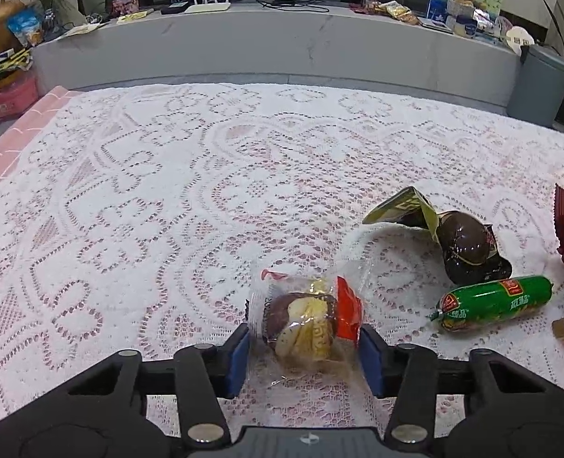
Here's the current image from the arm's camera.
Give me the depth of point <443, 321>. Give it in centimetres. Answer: About 16.3 centimetres
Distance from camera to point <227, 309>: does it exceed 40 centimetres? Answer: No
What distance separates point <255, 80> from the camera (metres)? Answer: About 1.461 metres
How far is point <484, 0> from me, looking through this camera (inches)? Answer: About 48.4 inches
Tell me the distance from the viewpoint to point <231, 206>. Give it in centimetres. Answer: About 24.0 centimetres
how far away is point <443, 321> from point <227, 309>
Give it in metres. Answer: About 0.116 metres
